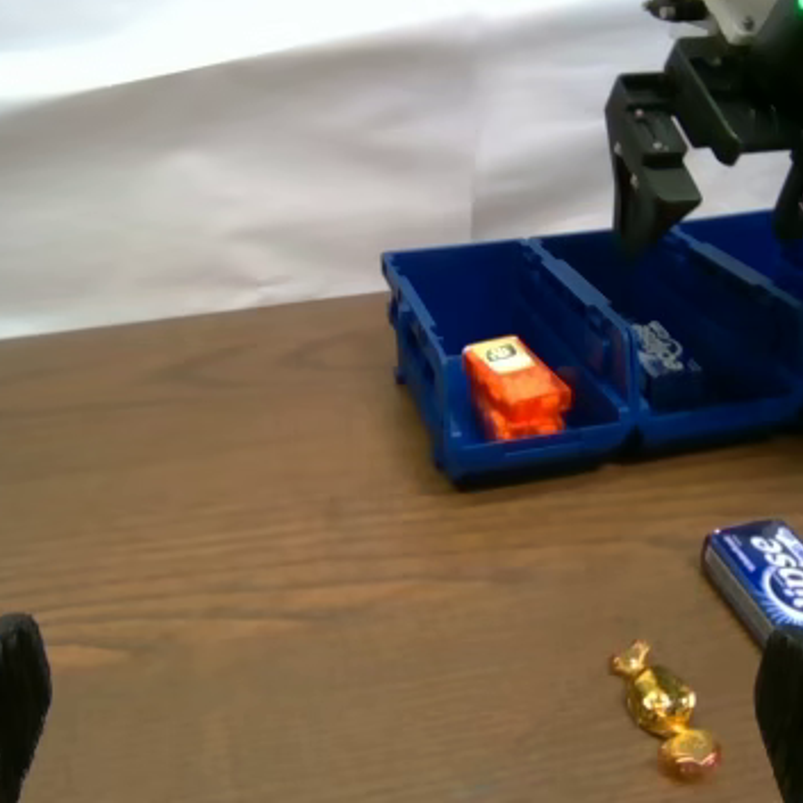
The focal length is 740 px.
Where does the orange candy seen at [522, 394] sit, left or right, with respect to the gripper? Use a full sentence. With respect to the fingers, the orange candy seen at [522, 394] is located on the right.
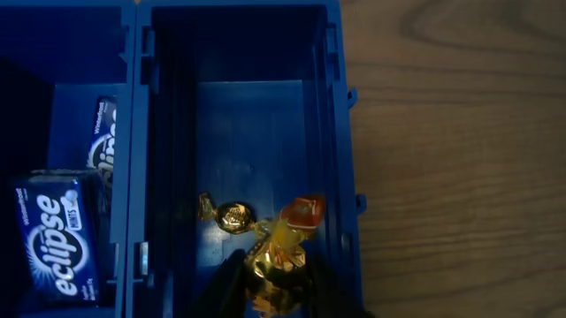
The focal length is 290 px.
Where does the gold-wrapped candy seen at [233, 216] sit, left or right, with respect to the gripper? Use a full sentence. With respect to the fingers, the gold-wrapped candy seen at [233, 216] is located on the left.
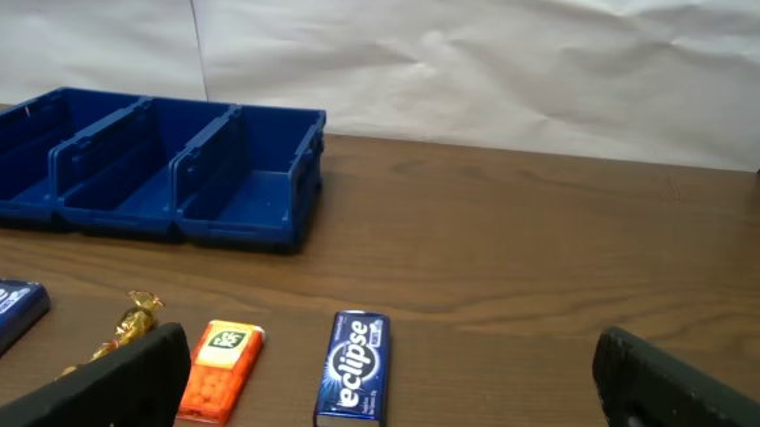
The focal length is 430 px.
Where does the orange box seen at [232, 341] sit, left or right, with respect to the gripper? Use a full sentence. With respect to the fingers, the orange box seen at [232, 341] is located on the left.
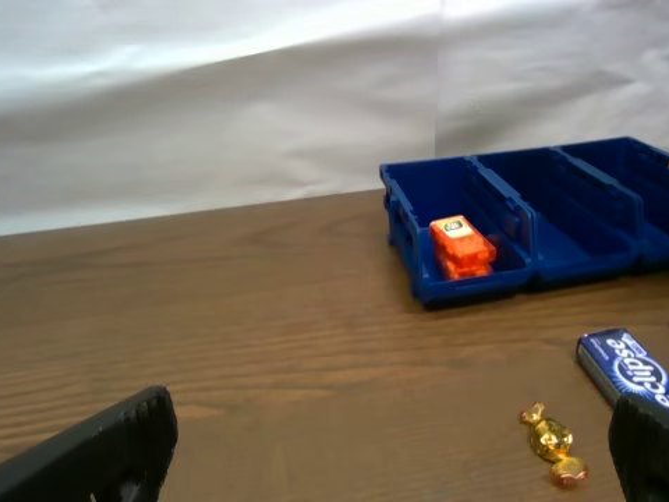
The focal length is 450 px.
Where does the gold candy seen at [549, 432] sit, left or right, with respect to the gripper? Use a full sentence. With respect to the fingers, the gold candy seen at [549, 432] is located on the right.
